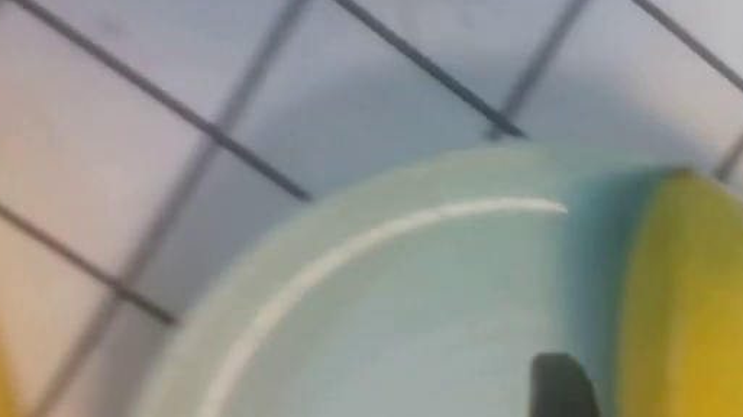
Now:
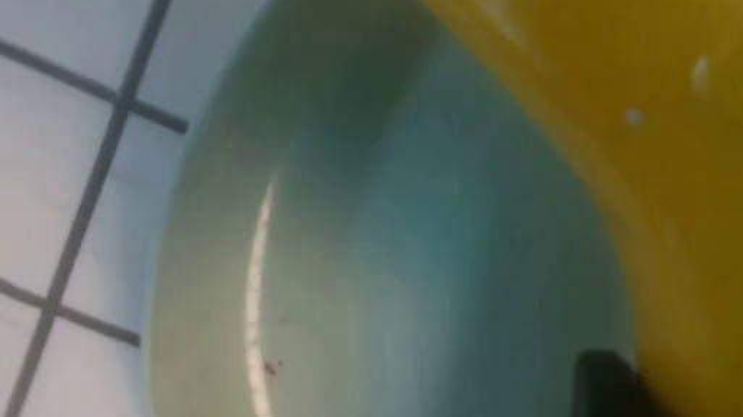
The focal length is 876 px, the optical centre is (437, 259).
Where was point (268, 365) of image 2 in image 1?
out of view
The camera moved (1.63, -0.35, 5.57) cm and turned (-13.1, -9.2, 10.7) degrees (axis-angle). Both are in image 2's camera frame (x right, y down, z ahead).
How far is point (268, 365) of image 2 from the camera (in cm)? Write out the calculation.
In image 1: out of view, so can't triangulate
Depth ≈ 15.6 cm
